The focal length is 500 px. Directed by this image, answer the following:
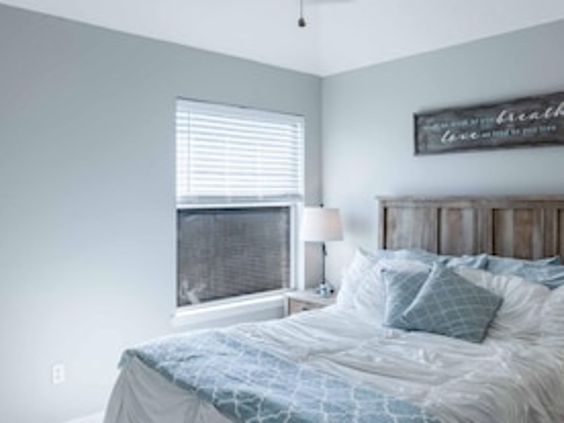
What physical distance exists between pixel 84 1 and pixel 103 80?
473mm

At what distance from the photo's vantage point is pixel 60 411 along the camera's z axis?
124 inches

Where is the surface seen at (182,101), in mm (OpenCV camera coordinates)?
(-694, -798, 3645)

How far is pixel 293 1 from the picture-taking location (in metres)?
3.43

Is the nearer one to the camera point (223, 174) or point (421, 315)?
point (421, 315)

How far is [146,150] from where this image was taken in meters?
3.47

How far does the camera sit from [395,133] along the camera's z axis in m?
3.85

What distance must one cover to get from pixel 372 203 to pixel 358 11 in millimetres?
1467

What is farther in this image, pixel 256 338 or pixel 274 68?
pixel 274 68

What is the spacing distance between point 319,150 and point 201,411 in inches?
113

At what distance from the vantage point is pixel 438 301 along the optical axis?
2.67m

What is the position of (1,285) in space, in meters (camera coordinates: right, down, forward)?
(-1.56, 0.41, 2.95)

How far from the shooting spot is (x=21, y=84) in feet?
9.78

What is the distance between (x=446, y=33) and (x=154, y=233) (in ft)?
8.00

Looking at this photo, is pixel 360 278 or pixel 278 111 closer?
pixel 360 278

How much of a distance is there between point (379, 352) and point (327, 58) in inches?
104

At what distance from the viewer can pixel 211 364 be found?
215cm

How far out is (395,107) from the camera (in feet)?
12.6

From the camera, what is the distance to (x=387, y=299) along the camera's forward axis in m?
2.94

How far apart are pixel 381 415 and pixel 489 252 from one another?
1921mm

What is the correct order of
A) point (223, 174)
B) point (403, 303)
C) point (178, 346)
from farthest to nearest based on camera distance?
1. point (223, 174)
2. point (403, 303)
3. point (178, 346)

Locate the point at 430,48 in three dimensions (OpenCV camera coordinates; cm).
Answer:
(109, -119, 356)

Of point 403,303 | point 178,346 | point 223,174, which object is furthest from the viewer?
point 223,174
